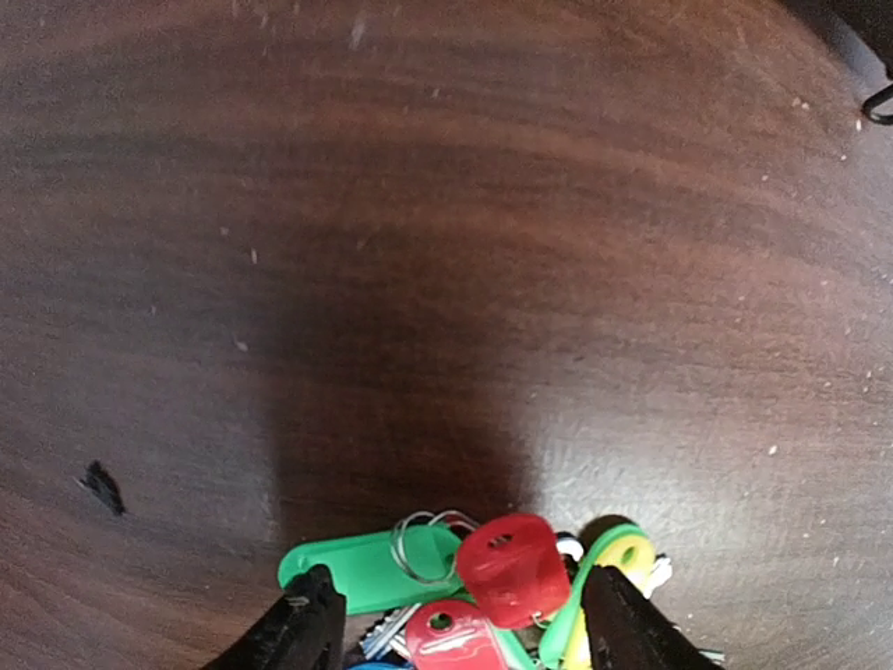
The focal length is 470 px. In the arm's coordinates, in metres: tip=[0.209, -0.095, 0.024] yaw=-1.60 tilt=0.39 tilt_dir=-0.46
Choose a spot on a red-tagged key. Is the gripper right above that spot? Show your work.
Red-tagged key: at (509, 564)
Where the gripper would land: (464, 588)
Gap right in the image ≈ 0.009 m
Gap up in the image ≈ 0.006 m
Image right, in the arm's axes = (cos(yaw), sin(yaw)) = (cos(-1.60), sin(-1.60)) = (-0.029, -1.000)
Image up, in the arm's axes = (-sin(yaw), cos(yaw)) = (1.000, -0.029)
Move = gap right · image right + gap up · image up = 0.009 · (-0.029, -1.000) + 0.006 · (1.000, -0.029) = (0.006, -0.009) m
New position = tip + move = (0.209, -0.095) + (0.006, -0.009) = (0.215, -0.104) m
Distance to move = √(0.006² + (-0.009)²) = 0.011 m
Lined up (within 0.02 m)? 0.011 < 0.02, so yes
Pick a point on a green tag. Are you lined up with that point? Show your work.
Green tag: at (367, 575)
Where the gripper would land: (464, 588)
Gap right in the image ≈ -0.022 m
Gap up in the image ≈ -0.003 m
Image right, in the arm's axes = (cos(yaw), sin(yaw)) = (cos(-1.60), sin(-1.60)) = (-0.029, -1.000)
Image up, in the arm's axes = (-sin(yaw), cos(yaw)) = (1.000, -0.029)
Move = gap right · image right + gap up · image up = -0.022 · (-0.029, -1.000) + (-0.003) · (1.000, -0.029) = (-0.002, 0.022) m
New position = tip + move = (0.209, -0.095) + (-0.002, 0.022) = (0.207, -0.073) m
Distance to move = √((-0.002)² + 0.022²) = 0.022 m
Lined up (within 0.02 m)? 0.022 ≥ 0.02, so no
